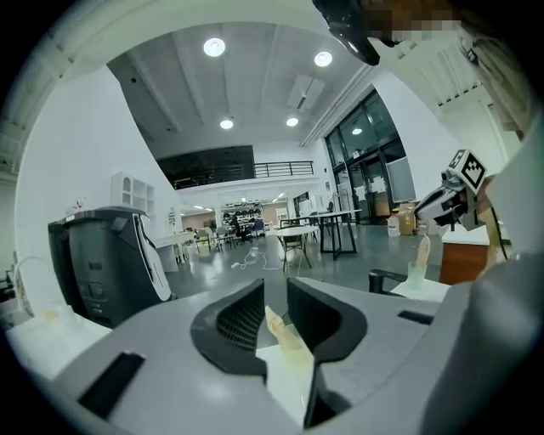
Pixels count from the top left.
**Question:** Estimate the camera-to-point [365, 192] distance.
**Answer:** ~4.26 m.

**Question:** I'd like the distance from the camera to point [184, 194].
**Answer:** ~5.33 m.

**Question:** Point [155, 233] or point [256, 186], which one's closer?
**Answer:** Point [155, 233].

